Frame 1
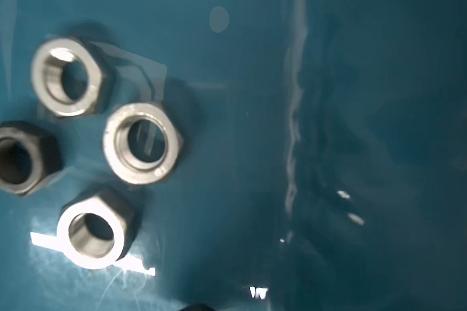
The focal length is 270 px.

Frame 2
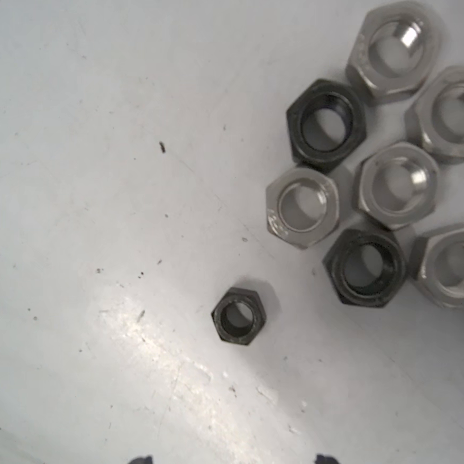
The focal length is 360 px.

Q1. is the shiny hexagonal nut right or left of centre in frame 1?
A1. left

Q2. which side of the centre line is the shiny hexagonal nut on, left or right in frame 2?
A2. right

